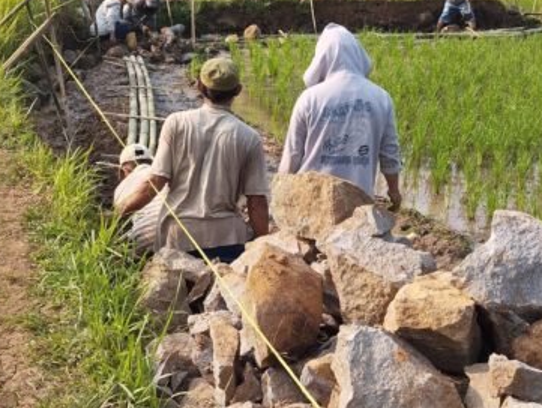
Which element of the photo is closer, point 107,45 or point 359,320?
point 359,320

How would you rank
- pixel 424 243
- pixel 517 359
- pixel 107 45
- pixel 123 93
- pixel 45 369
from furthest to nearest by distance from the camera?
pixel 107 45, pixel 123 93, pixel 424 243, pixel 45 369, pixel 517 359

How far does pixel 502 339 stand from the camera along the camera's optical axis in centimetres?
297

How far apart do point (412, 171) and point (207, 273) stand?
10.6 ft

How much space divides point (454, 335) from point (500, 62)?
7701 millimetres

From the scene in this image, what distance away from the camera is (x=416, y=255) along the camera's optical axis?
10.5 ft

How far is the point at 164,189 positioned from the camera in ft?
13.8

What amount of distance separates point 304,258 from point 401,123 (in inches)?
176

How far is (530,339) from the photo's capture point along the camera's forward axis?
2940 mm

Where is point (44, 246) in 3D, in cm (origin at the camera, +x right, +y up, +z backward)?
(-109, -20, -458)

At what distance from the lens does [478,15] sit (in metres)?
13.9

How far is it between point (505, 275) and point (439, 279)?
20 cm

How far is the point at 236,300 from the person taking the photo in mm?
3187

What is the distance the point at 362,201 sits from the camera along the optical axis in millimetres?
3873

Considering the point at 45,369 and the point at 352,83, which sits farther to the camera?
the point at 352,83

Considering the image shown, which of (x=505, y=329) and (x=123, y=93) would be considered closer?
(x=505, y=329)

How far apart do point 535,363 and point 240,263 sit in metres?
1.15

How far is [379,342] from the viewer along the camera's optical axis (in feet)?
9.26

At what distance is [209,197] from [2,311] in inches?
38.4

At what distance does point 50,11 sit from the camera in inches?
304

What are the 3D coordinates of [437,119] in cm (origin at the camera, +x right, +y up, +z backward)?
(130, 67, -762)

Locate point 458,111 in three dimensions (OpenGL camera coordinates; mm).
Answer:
(1539, 762, -8001)

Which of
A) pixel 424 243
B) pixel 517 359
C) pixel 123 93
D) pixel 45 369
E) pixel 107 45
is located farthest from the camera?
pixel 107 45
